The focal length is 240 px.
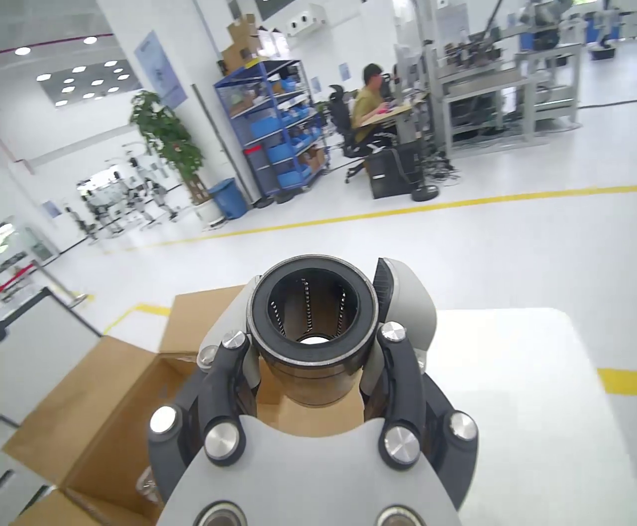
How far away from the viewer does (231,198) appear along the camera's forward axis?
12.233 ft

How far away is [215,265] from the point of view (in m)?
2.644

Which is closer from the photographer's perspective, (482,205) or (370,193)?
(482,205)

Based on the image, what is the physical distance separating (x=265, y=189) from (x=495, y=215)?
3184 mm

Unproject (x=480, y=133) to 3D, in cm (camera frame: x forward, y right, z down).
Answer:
(300.1, 217.2, -179.5)

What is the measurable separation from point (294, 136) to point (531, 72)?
2899mm

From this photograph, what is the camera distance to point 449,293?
1.302 metres

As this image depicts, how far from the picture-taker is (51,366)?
0.717 m

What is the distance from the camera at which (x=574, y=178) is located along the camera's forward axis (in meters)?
1.644

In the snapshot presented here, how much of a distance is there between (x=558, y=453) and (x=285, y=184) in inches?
154.01

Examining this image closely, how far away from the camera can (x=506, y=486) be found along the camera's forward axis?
0.884ft

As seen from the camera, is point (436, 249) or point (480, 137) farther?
point (480, 137)

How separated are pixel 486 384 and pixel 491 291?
1.066 metres

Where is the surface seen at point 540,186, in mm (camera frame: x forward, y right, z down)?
(1724, 1710, -644)

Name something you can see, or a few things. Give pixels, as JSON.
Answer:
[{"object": "hollow bore", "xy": [313, 319]}]

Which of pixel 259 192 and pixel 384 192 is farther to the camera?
pixel 259 192

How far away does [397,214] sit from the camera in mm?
2134

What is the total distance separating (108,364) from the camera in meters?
0.427
